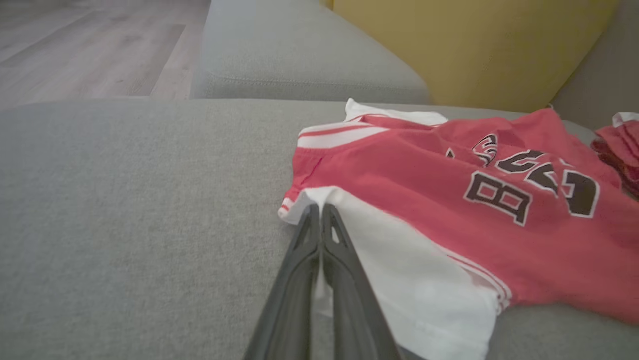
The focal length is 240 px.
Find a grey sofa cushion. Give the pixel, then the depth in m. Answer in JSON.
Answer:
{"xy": [125, 200], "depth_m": 0.171}

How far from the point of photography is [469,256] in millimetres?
160

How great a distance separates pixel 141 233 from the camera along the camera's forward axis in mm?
155

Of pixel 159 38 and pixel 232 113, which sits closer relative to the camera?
pixel 232 113

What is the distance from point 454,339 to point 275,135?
0.222 m

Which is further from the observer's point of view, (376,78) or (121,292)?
(376,78)

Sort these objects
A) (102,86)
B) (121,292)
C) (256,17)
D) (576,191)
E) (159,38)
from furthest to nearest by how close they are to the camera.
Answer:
1. (159,38)
2. (102,86)
3. (256,17)
4. (576,191)
5. (121,292)

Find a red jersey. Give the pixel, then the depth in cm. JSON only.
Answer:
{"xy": [424, 200], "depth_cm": 17.8}

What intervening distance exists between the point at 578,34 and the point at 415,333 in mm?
760

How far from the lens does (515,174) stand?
0.719 feet

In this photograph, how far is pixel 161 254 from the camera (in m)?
0.147

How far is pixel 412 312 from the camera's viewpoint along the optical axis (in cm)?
12.2

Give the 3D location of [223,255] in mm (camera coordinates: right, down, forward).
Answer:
(-60, 40, 152)

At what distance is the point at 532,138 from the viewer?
0.306m

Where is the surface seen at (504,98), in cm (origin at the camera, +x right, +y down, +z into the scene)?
(45.0, -22.5, 57.7)

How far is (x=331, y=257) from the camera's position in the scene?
0.078 m

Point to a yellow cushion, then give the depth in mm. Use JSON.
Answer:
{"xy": [474, 45], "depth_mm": 532}

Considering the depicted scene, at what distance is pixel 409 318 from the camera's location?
0.396 feet

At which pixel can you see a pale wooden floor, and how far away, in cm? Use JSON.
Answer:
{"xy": [75, 45], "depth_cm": 126.7}

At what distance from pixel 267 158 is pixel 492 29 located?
581 mm

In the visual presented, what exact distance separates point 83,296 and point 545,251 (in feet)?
1.006
